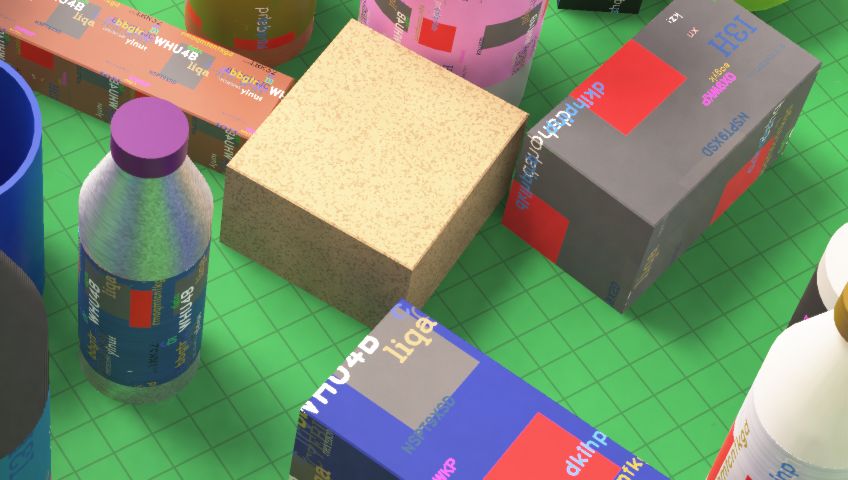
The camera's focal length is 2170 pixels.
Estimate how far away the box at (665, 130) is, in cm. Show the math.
True size ≈ 15.4 cm
Opposite edges: (543, 255), (769, 26)
Size in pixels = sqrt((769 - 543)^2 + (255 - 26)^2) = 322 px
Depth = focal length * true size / size in pixels = 2170 * 15.4 / 322 = 103.8 cm
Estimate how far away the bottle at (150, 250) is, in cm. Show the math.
True size ≈ 5.3 cm
Opposite edges: (78, 248), (209, 253)
Size in pixels = sqrt((209 - 78)^2 + (253 - 248)^2) = 131 px
Depth = focal length * true size / size in pixels = 2170 * 5.3 / 131 = 87.8 cm
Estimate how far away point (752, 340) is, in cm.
101.6
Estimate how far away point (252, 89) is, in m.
1.016
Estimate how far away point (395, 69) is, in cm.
100.2
